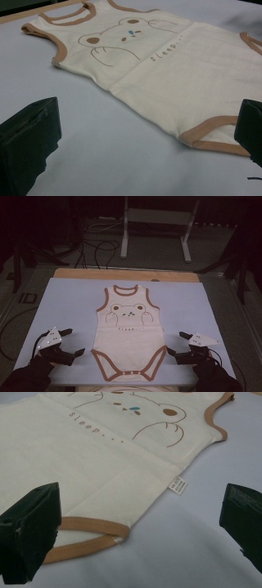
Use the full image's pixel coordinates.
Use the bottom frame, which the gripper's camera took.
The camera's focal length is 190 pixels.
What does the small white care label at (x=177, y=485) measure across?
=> Somewhere near 13 mm.
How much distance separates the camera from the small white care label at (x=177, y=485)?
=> Estimated at 181 mm.
